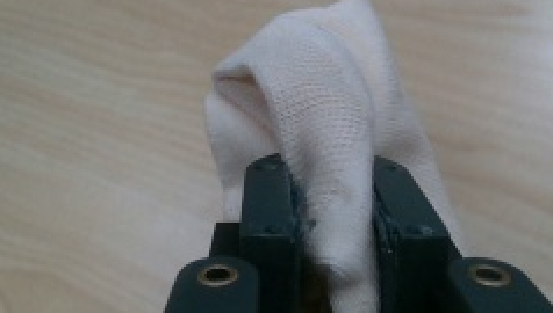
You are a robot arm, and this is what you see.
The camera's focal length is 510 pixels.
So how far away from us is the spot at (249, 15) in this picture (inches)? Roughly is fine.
Its depth is about 11in.

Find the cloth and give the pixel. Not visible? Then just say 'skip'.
(338, 124)

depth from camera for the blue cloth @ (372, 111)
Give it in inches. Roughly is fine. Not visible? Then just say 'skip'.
skip

